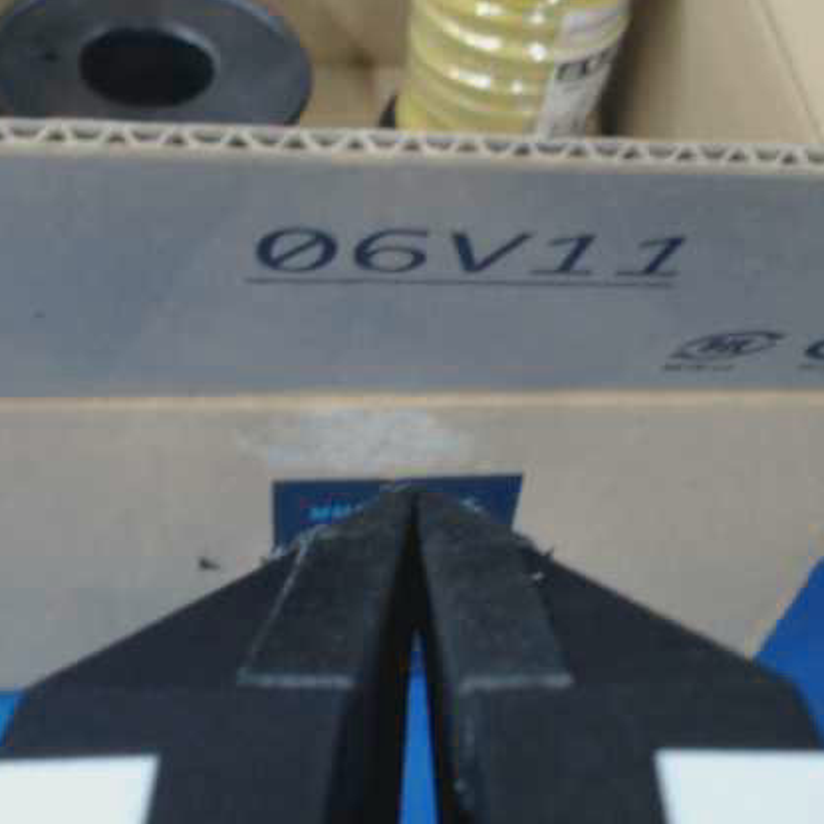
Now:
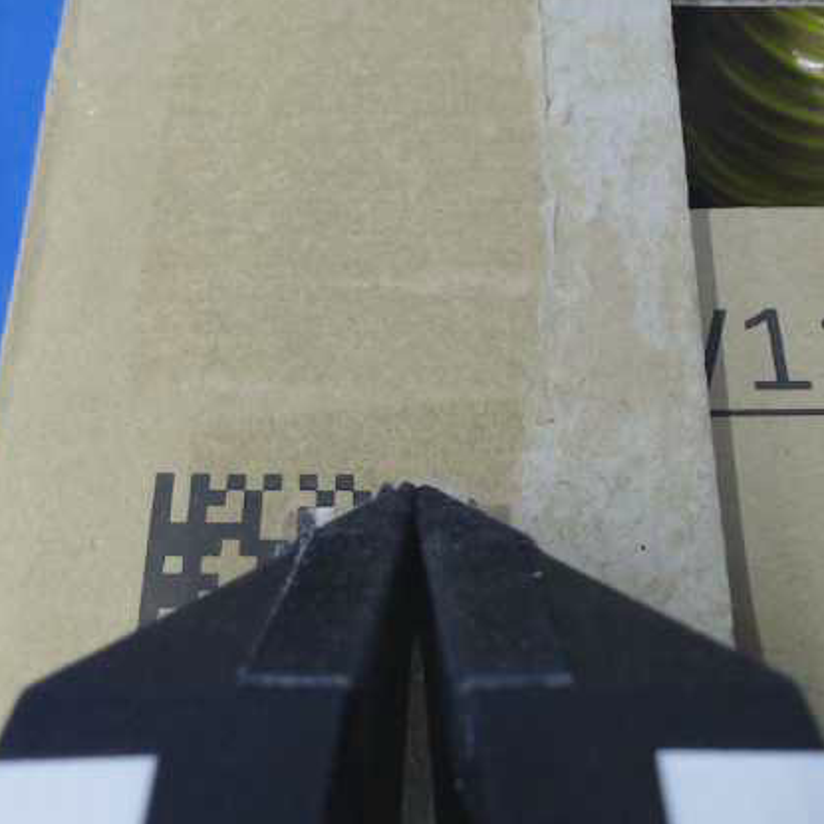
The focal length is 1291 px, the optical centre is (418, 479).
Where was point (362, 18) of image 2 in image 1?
out of view
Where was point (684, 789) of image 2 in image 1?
on the gripper
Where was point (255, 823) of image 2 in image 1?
on the gripper
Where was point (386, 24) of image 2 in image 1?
out of view
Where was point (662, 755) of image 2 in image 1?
on the gripper
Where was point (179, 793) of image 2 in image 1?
on the gripper
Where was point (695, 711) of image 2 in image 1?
on the gripper
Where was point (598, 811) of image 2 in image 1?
on the gripper
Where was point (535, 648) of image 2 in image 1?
on the gripper
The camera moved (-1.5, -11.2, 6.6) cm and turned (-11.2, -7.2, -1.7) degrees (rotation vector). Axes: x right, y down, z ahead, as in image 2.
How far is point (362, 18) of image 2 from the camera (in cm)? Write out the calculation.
Same point in image 1: out of view, so can't triangulate
Depth ≈ 21.4 cm
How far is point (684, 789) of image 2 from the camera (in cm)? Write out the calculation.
Same point in image 1: it moves with the camera, so can't triangulate
Depth ≈ 8.1 cm
